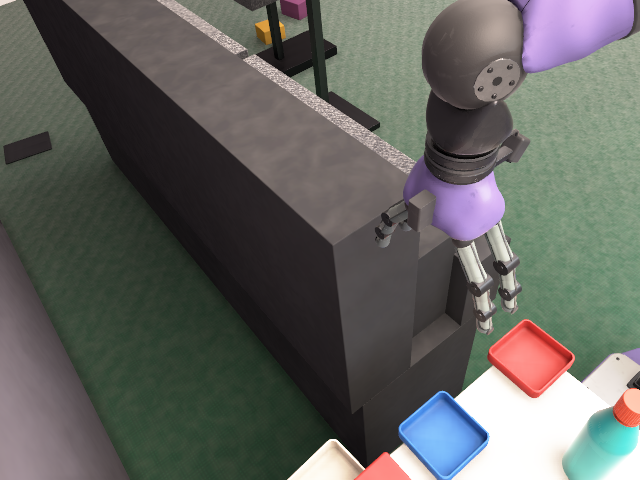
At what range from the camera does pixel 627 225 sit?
1939 mm

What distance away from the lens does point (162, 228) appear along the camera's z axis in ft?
7.052

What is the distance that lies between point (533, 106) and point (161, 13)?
1827mm

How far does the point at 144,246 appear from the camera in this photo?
2.093m

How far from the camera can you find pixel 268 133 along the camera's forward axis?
2.908 ft

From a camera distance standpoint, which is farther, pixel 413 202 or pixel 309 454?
pixel 309 454

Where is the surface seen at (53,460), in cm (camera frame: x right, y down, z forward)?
(-47.3, 39.1, 94.3)

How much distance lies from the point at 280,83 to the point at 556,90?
1901 millimetres

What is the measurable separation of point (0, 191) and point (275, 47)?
149.5cm

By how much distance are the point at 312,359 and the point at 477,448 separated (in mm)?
511

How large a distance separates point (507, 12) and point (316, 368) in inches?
36.79

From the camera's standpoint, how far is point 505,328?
170.7 cm

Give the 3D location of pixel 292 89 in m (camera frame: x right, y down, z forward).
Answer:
(-0.056, -0.304, 1.074)

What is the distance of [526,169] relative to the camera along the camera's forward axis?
7.153 ft

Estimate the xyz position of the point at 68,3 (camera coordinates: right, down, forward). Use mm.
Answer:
(-619, -582, 1308)

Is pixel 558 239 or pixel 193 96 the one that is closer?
pixel 193 96

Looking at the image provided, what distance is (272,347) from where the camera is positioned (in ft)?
5.372

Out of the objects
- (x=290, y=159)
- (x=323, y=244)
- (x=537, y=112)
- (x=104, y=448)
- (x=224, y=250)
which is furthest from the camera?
(x=537, y=112)

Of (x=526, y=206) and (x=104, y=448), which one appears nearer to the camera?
(x=104, y=448)

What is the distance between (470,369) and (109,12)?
138.7 centimetres

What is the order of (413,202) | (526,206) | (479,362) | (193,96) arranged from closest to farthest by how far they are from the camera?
1. (413,202)
2. (193,96)
3. (479,362)
4. (526,206)

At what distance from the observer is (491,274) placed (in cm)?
116.4

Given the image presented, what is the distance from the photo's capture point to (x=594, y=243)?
6.229 feet
